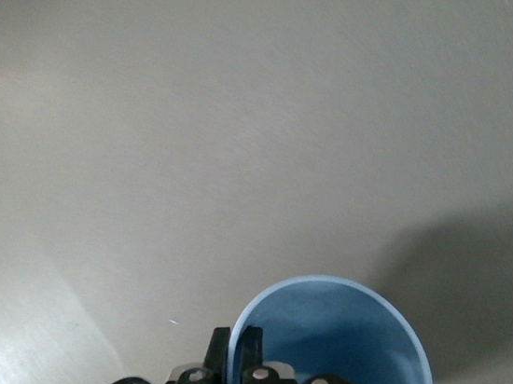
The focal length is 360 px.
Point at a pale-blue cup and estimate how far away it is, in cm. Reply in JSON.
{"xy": [325, 323], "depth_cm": 18.0}
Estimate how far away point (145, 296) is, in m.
0.365
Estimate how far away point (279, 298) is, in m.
0.167
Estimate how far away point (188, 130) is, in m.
0.262
